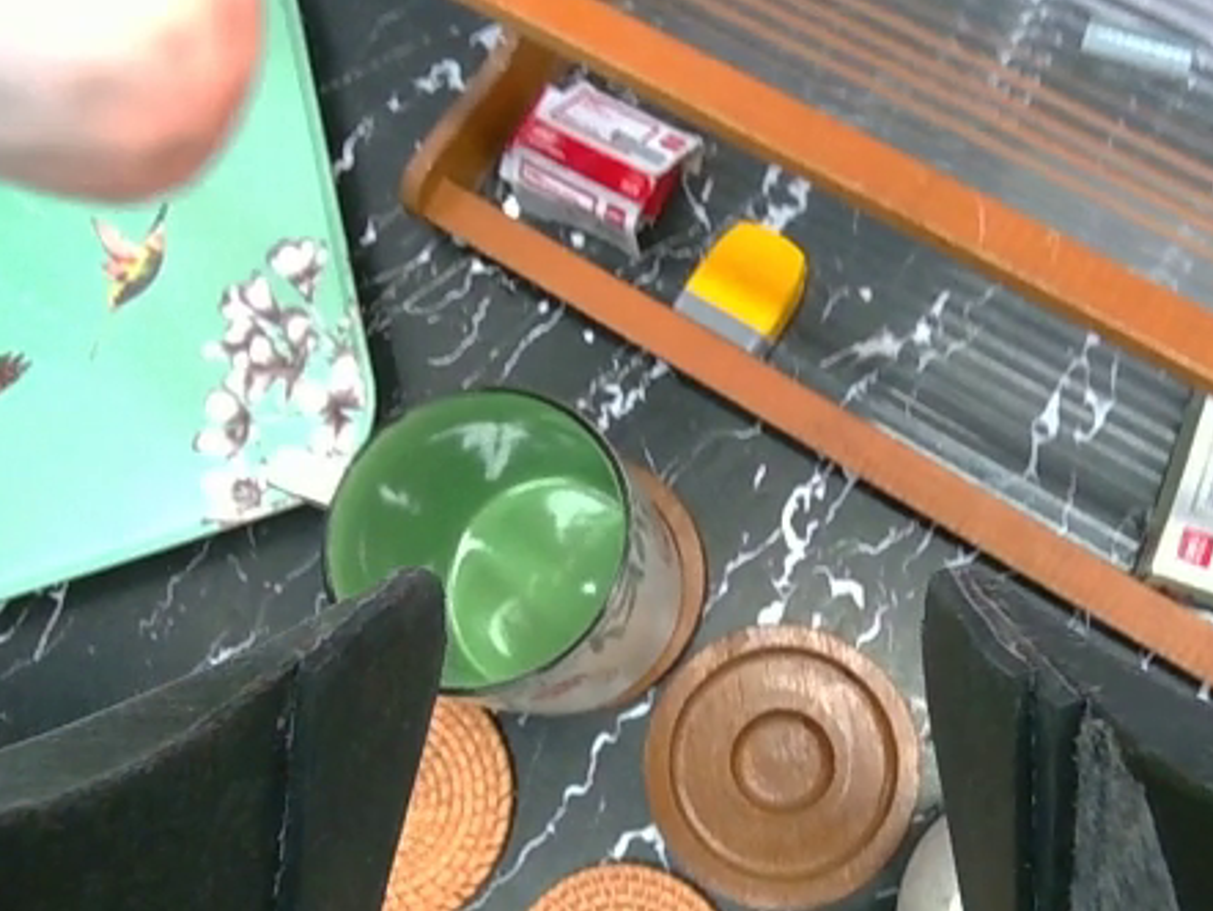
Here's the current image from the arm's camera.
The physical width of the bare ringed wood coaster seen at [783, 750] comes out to 0.11 m.
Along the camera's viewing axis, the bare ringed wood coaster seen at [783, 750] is 0.43 m out.
